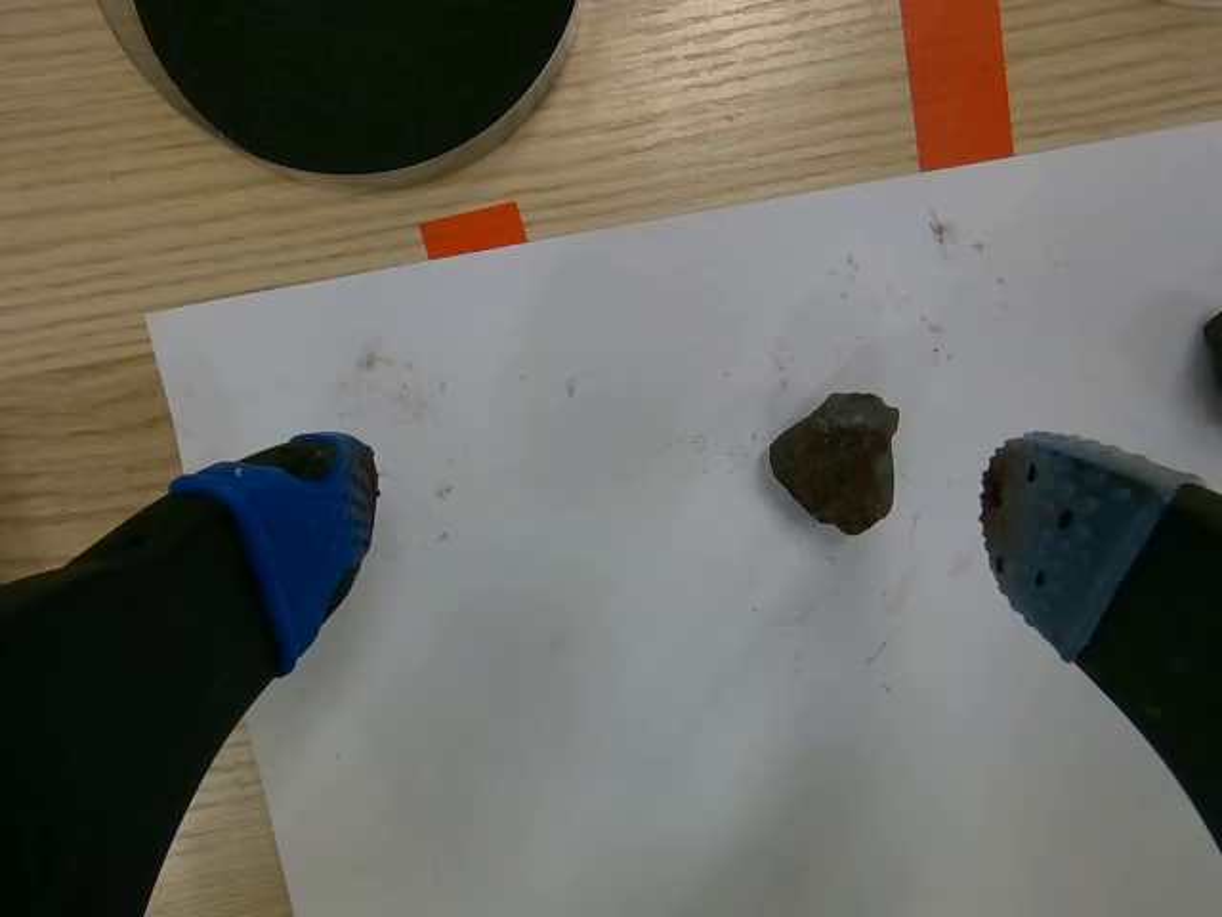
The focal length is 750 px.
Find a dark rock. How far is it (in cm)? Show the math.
Position in the image: (837, 459)
Edges: (801, 506), (899, 408)
Size in pixels = √((899 - 801)² + (506 - 408)²) = 139 px
Physical size ≈ 2.7 cm
Depth = focal length · physical size / size in pixels = 750 · 2.7 / 139 = 14.6 cm
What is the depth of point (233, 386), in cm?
15.2
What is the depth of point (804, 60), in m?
0.150
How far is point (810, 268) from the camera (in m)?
0.155
